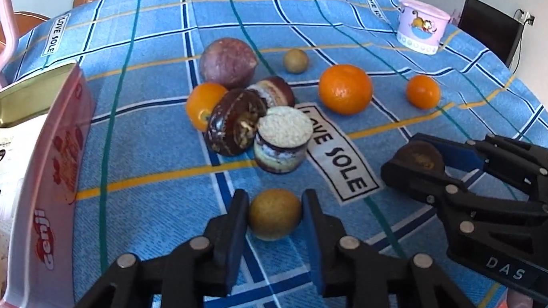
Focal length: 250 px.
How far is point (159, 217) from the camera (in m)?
0.118
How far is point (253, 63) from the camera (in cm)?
19.2
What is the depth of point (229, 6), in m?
0.345
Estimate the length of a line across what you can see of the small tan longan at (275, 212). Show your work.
Physical size ≈ 2.5 cm
Edges: (275, 188), (275, 240)
Size in pixels = 240 − 188 = 52 px
